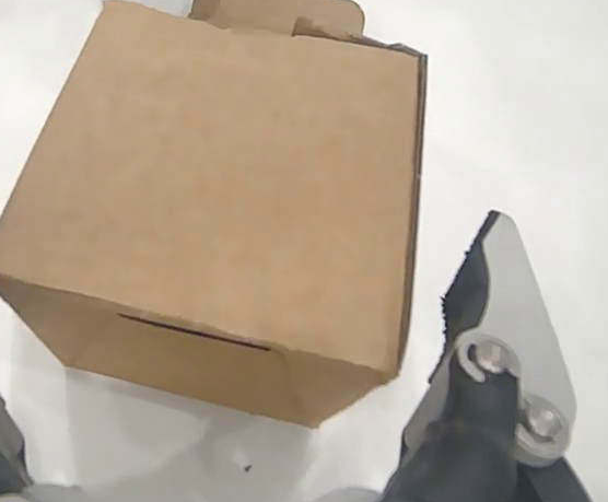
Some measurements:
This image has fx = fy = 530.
> is the camera less than 7.8 cm away from the surface at 586,394
Write 1 for yes and 0 for no.
0
> At what distance from the camera does the surface at 182,353 appear, in cm?
Approx. 11.5 cm
> From where this photo was taken, how far away is the surface at 285,123, in cm?
Approx. 11.3 cm
